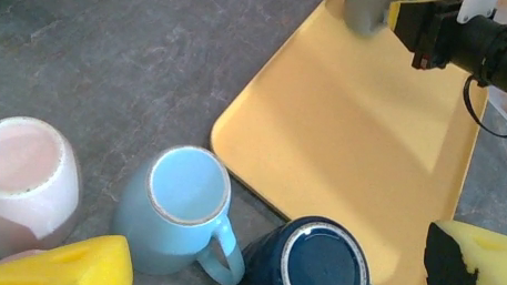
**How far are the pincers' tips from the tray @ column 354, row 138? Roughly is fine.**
42 centimeters.

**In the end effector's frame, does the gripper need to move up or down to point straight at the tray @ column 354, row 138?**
Down.

